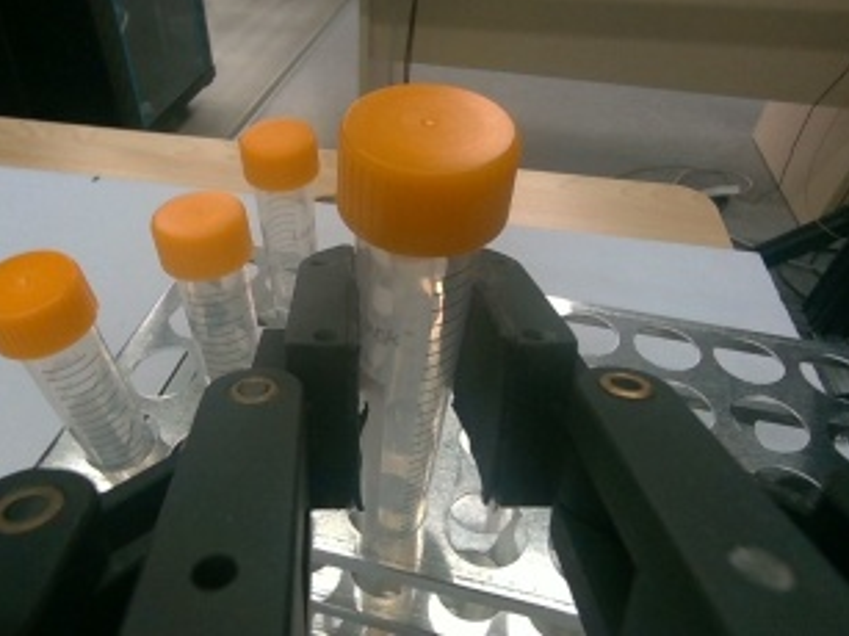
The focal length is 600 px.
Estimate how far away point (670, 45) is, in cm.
127.3
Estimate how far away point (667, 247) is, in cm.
33.9
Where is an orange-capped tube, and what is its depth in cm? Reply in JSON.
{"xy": [34, 302], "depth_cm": 11.2}
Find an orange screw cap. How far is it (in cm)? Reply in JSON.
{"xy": [200, 230], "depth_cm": 12.7}
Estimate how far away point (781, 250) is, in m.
1.215
